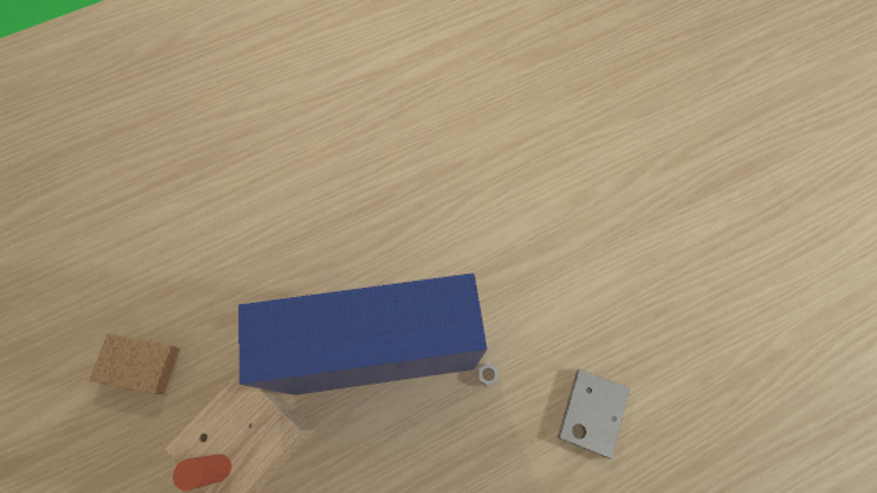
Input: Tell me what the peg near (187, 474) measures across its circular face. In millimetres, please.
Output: 23 millimetres.
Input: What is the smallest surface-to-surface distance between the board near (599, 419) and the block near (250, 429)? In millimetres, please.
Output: 238 millimetres.
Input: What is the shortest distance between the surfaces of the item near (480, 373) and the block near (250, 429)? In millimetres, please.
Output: 169 millimetres.
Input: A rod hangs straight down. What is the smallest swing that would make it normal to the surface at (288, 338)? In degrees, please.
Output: 0 deg.
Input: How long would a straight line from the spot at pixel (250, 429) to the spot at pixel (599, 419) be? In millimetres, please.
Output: 326 millimetres.
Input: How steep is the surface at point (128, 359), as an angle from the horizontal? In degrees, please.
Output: 0 deg.
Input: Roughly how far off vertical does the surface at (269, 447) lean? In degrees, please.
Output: 90 deg.
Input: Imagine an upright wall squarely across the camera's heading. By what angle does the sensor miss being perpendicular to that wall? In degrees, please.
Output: 19 deg.
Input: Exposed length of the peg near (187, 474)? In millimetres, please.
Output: 57 millimetres.
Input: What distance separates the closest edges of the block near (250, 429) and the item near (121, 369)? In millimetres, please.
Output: 57 millimetres.
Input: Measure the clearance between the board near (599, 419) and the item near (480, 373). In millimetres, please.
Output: 72 millimetres.
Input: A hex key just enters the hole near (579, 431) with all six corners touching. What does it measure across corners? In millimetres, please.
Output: 14 millimetres.
